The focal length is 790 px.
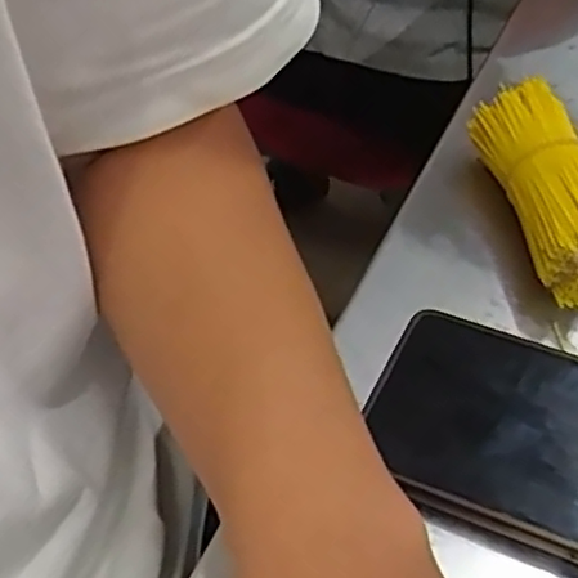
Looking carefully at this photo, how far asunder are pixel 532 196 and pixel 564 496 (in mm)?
137

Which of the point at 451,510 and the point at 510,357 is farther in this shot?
the point at 510,357

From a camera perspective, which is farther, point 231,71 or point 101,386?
point 101,386

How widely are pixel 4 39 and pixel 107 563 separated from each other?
0.215 m

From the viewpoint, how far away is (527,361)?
0.295 meters

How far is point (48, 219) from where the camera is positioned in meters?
0.265

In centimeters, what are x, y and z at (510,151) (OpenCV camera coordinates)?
(10.0, -6.2, 35.0)

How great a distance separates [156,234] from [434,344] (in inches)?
4.42

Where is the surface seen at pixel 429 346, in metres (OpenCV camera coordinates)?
(0.055, 0.023, 0.302)

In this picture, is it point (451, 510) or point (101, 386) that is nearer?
point (451, 510)

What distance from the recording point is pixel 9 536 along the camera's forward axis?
0.861 feet

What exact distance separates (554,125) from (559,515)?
0.585 feet

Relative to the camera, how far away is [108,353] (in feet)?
1.197

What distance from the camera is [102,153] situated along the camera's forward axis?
31.7cm

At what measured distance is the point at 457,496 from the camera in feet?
0.856

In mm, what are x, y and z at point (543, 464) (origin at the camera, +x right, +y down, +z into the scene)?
(89, 62, 268)

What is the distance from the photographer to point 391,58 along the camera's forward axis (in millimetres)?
706

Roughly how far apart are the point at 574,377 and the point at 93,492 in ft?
0.631

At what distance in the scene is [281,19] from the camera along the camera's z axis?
0.297 m

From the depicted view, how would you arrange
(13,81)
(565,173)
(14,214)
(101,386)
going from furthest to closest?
(101,386) → (565,173) → (14,214) → (13,81)

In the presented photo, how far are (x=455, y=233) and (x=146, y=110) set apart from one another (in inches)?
6.45

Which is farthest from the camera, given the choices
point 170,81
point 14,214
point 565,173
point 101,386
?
point 101,386

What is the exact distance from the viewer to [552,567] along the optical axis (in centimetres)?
25.7
